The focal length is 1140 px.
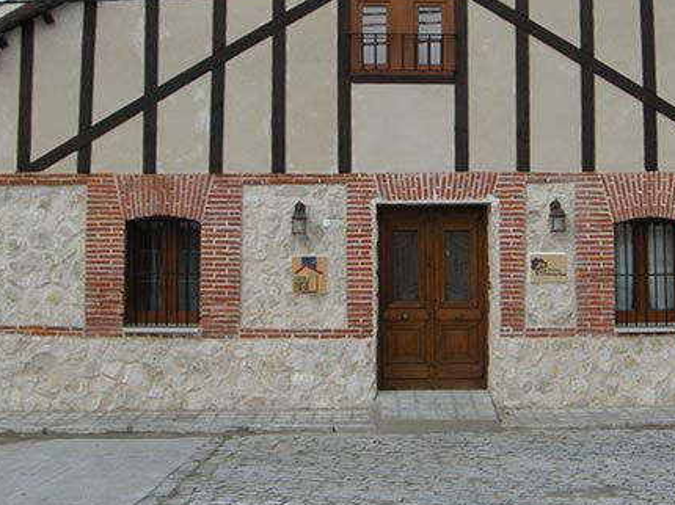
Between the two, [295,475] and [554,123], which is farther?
[554,123]

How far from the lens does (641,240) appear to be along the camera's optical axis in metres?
13.9

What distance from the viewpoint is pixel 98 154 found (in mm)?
13843

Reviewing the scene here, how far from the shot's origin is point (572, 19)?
44.5 ft

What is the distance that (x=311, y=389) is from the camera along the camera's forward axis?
13.7 m

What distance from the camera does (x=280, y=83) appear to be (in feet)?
45.0

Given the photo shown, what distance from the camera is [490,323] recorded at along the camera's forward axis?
45.5ft

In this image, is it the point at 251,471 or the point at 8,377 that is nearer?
the point at 251,471

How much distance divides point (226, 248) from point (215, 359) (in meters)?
1.31

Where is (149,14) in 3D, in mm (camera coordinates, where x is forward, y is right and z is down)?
(13781, -2243, -2855)

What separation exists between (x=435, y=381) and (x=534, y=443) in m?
2.64

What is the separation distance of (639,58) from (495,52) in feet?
5.82

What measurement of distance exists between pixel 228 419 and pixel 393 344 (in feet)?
7.40

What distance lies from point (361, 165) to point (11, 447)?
4.96 meters

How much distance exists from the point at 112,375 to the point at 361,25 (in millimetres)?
5112

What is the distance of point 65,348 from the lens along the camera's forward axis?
1382cm

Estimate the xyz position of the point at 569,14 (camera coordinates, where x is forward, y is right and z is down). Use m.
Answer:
(13.59, 2.82, -2.90)

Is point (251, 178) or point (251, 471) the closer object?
point (251, 471)

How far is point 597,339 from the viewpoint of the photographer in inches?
534

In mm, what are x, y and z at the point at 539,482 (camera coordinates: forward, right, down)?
(9607, 1696, 1931)

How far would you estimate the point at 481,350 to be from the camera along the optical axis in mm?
14067
